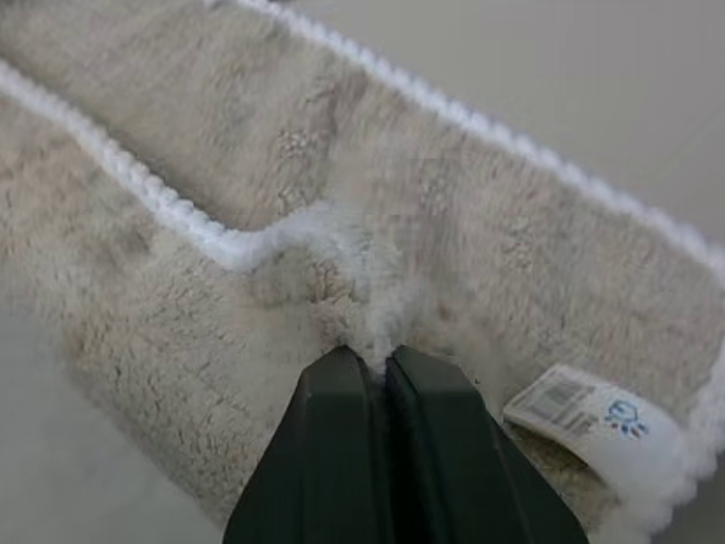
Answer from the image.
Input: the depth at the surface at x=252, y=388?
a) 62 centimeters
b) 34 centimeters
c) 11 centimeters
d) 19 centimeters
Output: c
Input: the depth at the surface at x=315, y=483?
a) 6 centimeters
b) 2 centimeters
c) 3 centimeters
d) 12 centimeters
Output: a
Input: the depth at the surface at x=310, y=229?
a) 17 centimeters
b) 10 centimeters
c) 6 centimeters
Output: b
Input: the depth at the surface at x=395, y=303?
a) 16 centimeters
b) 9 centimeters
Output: b
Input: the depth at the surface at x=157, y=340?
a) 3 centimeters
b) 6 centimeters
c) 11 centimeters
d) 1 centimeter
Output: c
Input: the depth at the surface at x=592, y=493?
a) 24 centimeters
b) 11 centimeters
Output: b
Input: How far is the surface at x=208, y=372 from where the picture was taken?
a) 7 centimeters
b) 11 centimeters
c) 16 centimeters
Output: b
